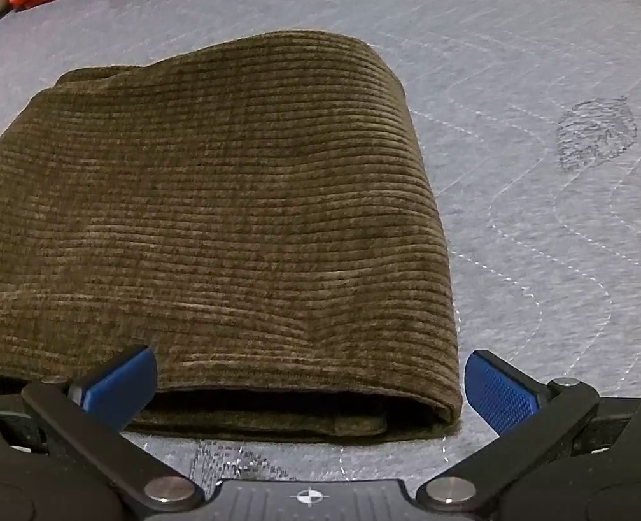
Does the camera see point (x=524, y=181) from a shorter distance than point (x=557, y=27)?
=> yes
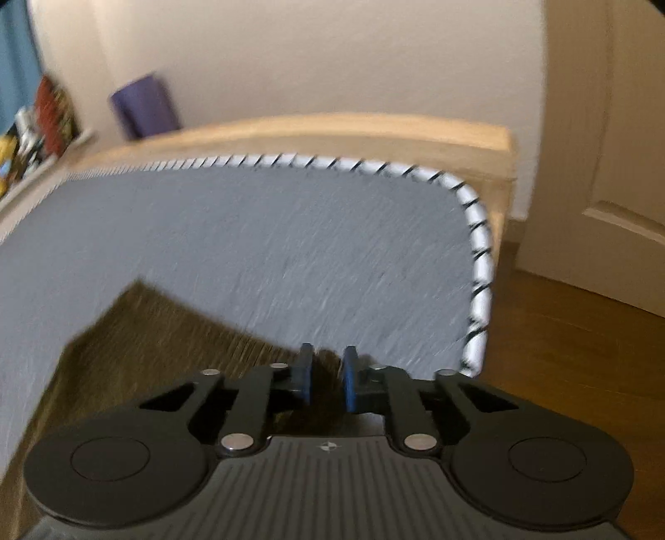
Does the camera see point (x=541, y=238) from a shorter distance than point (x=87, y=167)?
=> yes
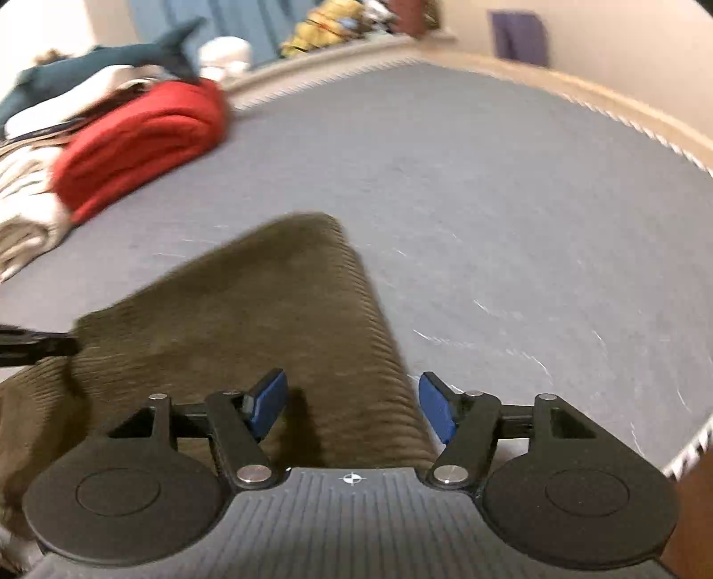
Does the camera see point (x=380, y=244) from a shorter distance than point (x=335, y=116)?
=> yes
